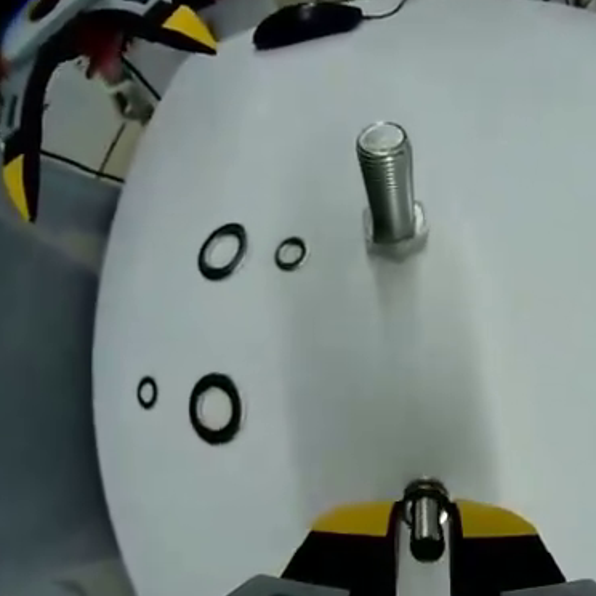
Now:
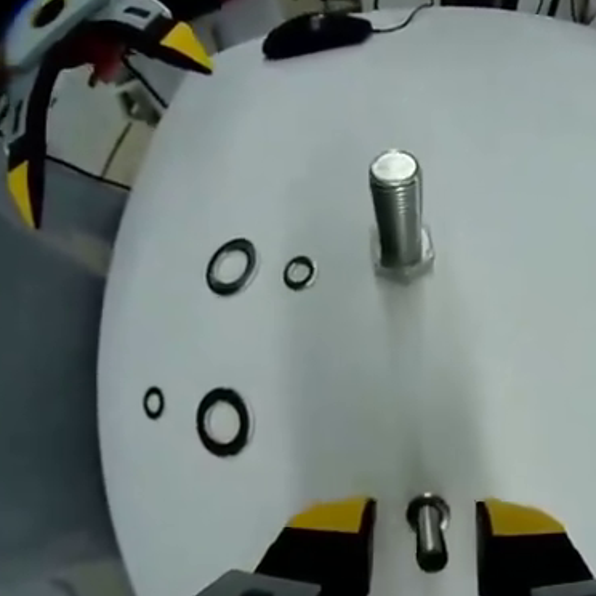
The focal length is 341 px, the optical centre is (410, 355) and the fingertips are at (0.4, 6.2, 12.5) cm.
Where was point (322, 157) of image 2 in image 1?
[315, 142]
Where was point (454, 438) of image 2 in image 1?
[451, 422]
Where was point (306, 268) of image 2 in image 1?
[298, 249]
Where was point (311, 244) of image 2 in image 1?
[303, 226]
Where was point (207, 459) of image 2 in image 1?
[200, 447]
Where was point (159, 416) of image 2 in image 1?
[152, 406]
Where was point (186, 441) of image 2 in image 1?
[179, 430]
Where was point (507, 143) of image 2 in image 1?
[503, 121]
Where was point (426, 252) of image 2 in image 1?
[420, 228]
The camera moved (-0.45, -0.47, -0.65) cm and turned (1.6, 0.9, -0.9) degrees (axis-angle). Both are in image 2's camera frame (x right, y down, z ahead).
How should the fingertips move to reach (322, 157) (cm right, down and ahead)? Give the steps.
Same point in image 1: (315, 142)
Lens distortion: too large to triangulate
Estimated depth ~ 18.5 cm
Right of the camera ~ -5.6 cm
Down from the camera ~ -12.6 cm
Offset = (right, down, depth) - fingertips = (-5.6, -12.6, 18.5) - (0.4, 6.2, 12.5) = (-6.0, -18.8, 6.0) cm
Between the fingers? no
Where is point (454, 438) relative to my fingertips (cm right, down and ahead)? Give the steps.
Same point in image 1: (451, 422)
Lens distortion: small
Corrected for the turn = (451, 422) rotated by (-1.6, -0.9, 0.9) degrees = (445, 432)
Disparity in x = 445 - 454 = -9 px, too small to triangulate
Estimated depth ~ 15.0 cm
Right of the camera = (x - centre x) * depth / focal length = (454 - 410) * 15.0 / 341 = 1.9 cm
Down from the camera = (y - centre y) * depth / focal length = (438 - 355) * 15.0 / 341 = 3.7 cm
Offset = (right, down, depth) - fingertips = (1.9, 3.7, 15.0) - (0.4, 6.2, 12.5) = (1.5, -2.5, 2.5) cm
Between the fingers? no
